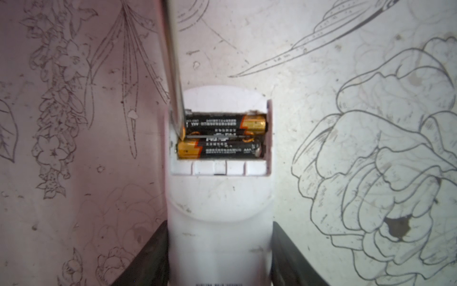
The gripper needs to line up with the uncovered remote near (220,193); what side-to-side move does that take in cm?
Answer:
0.1cm right
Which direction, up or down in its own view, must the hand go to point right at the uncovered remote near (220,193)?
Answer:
Up
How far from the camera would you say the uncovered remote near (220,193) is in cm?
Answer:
7.7cm
